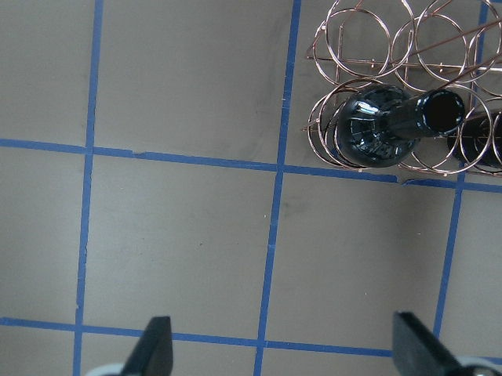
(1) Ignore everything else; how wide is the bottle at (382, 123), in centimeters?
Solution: roughly 6.0 centimeters
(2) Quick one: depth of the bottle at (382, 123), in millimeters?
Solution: It's roughly 277 millimeters from the lens.
